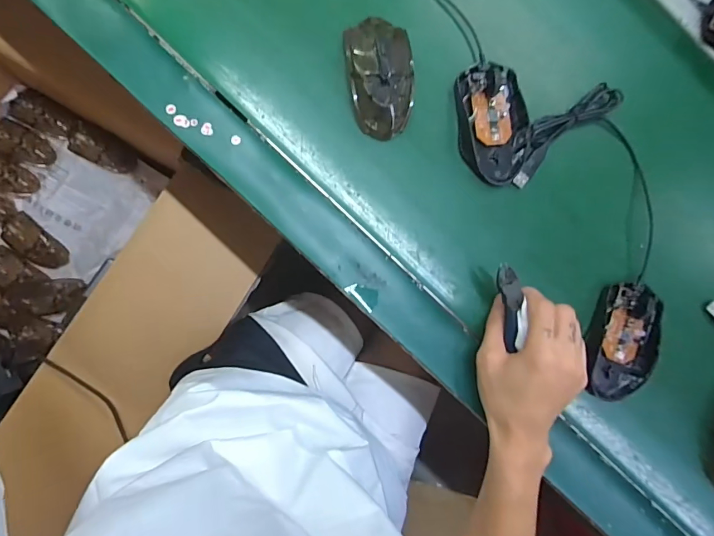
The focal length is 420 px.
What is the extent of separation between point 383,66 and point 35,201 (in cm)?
69.5

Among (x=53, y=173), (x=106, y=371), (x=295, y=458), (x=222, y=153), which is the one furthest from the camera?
(x=53, y=173)

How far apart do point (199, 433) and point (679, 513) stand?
49.3cm

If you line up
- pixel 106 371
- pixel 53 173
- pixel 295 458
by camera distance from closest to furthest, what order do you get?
1. pixel 295 458
2. pixel 106 371
3. pixel 53 173

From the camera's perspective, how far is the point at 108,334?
585 mm

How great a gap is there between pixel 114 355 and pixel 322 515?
373mm

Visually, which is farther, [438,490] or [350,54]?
[438,490]

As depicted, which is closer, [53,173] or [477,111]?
[477,111]

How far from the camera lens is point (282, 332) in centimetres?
58.1

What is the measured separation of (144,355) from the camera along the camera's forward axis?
0.595 metres

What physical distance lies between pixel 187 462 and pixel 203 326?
0.876ft

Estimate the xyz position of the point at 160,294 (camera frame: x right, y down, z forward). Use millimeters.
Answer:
(-282, 38, 608)

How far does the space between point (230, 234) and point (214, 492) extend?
37.7 cm

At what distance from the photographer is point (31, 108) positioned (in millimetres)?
729

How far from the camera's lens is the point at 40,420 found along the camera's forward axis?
21.73 inches

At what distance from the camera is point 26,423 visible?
1.814 ft

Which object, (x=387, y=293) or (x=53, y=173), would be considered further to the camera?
(x=53, y=173)

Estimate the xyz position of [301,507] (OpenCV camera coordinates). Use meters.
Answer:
(-0.054, 0.233, 0.409)

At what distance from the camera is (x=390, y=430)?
0.567 metres

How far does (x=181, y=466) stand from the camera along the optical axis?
14.65 inches

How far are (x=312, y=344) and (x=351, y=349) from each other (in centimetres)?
6.1

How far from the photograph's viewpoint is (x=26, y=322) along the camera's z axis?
726 mm

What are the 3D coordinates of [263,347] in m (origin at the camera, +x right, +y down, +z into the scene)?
(-0.124, 0.106, 0.558)
